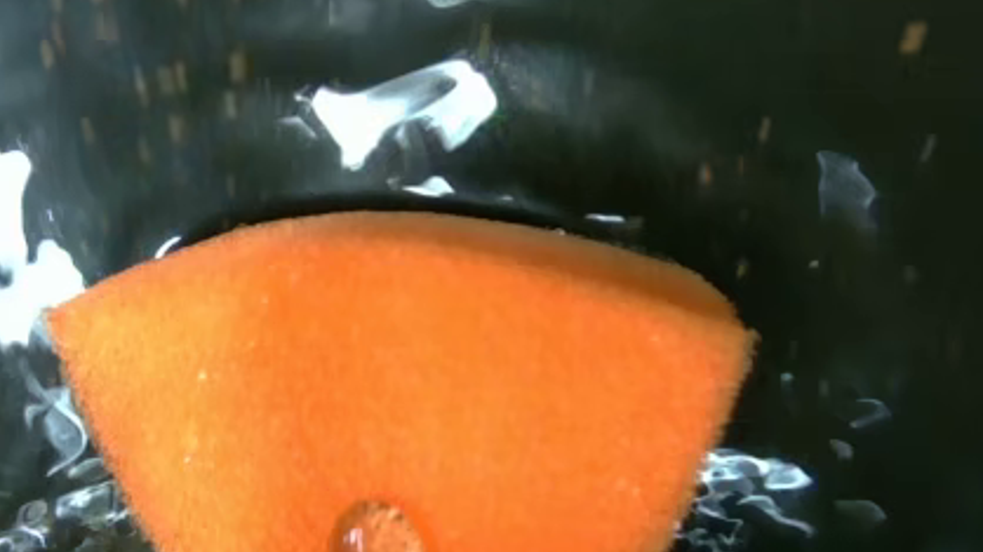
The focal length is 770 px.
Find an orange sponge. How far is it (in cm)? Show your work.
Position in the image: (464, 369)
Endpoints: (73, 385), (693, 485)
Apparent size = sqrt((693 - 73)^2 + (485 - 385)^2) = 628 px
Actual size ≈ 6.7 cm
Distance = focal length * actual size / apparent size = 770 * 6.7 / 628 = 8.2 cm
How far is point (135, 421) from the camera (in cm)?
8.2
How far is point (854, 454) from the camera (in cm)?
9.3
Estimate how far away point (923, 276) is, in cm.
8.7
